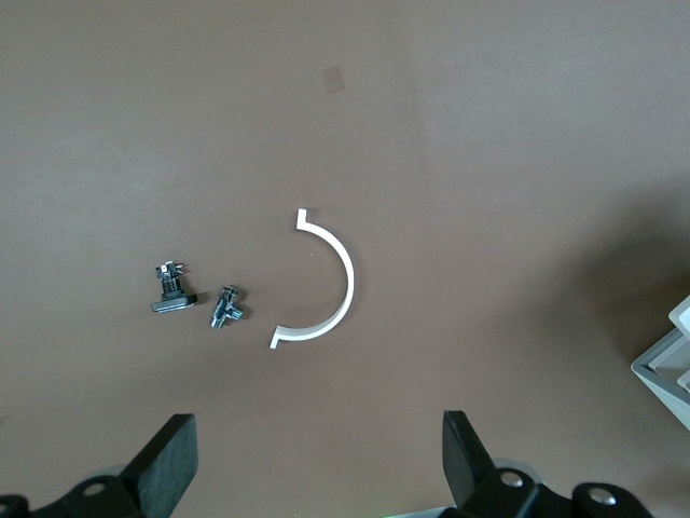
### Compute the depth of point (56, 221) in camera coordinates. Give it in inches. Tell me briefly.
Point (56, 221) has a depth from the camera of 21.9 in.

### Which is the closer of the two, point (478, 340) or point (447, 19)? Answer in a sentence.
Between point (447, 19) and point (478, 340), the nearer to the camera turns out to be point (447, 19).

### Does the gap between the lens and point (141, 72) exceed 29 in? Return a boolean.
False

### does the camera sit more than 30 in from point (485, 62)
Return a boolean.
False

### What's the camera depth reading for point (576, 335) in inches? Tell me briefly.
The z-distance from the camera to point (576, 335) is 22.8 in.

